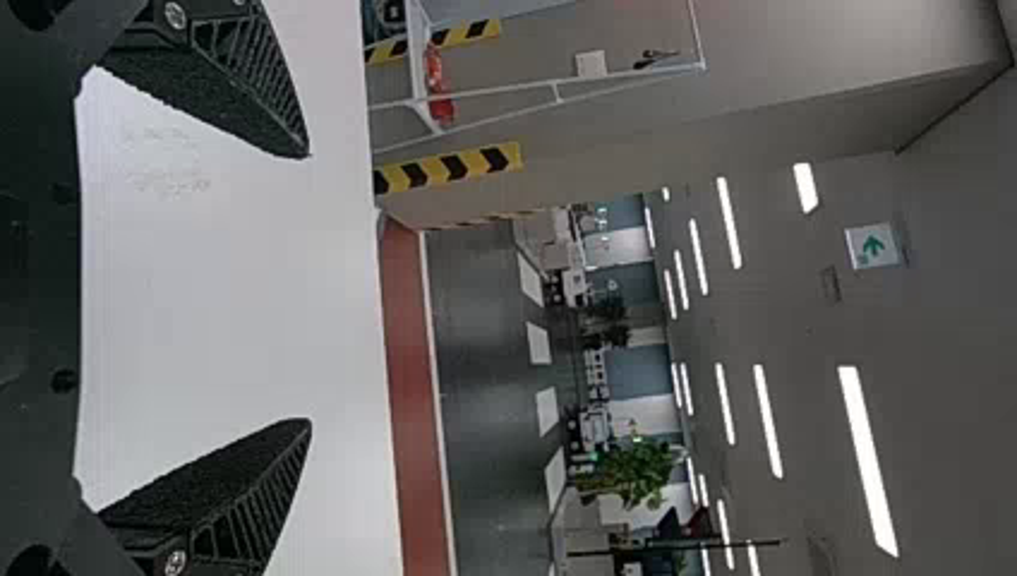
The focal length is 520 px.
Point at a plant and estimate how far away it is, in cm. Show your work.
Pixel: (629, 474)
Edge pixels: (600, 462), (665, 482)
Apparent size = √((665 - 600)² + (482 - 462)²) = 68 px
Actual size ≈ 98.2 cm
Depth = focal length · actual size / apparent size = 520 · 98.2 / 68 = 750.9 cm
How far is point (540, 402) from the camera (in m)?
6.878
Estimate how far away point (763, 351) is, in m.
5.795
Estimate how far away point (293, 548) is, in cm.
41.7
